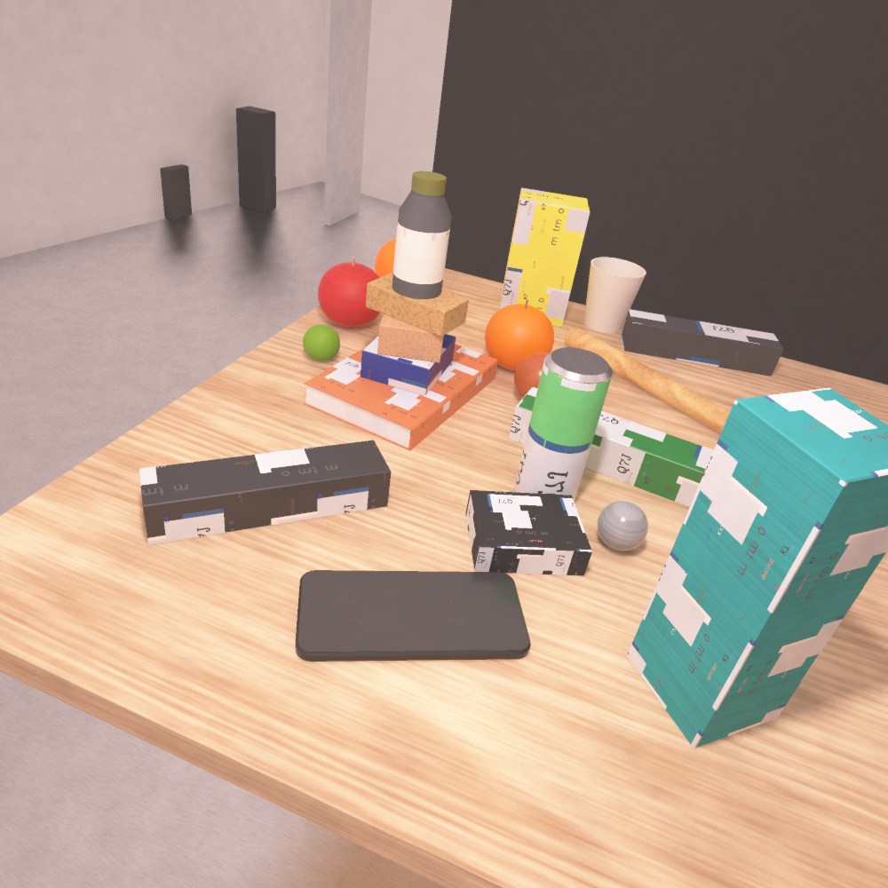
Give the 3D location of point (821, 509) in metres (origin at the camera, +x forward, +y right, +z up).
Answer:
(0.320, 0.173, -0.030)

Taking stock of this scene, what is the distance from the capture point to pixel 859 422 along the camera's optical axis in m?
0.355

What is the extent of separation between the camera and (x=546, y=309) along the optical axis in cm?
90.5

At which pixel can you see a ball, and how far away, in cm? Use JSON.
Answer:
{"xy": [622, 526], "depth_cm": 53.9}

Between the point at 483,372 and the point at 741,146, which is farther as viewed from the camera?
the point at 741,146

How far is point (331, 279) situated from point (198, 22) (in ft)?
9.065

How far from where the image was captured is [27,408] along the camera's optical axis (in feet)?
5.956

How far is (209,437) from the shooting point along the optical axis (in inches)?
24.35

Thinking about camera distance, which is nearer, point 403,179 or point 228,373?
point 228,373

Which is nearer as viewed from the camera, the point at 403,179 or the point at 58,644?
the point at 58,644

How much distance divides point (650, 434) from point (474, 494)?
0.194 m

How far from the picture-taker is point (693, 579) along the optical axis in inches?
15.89

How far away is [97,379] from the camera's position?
6.468 ft

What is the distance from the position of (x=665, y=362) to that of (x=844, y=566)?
0.544 meters

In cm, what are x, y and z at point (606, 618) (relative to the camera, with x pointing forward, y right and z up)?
(50.1, 11.7, -12.5)

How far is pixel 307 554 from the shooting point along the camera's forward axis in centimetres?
51.5

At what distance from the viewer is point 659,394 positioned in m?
0.775

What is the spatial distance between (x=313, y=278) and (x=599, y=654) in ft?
8.259
